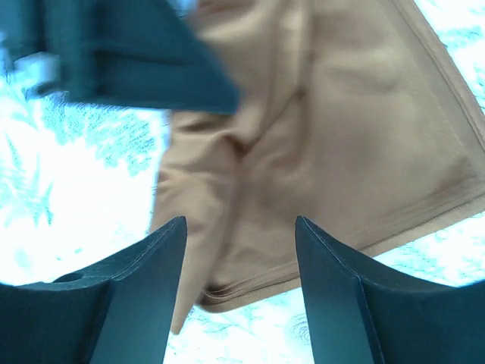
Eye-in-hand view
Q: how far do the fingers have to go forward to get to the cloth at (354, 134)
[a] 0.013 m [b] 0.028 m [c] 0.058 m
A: c
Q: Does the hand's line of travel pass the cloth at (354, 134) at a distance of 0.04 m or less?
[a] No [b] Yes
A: a
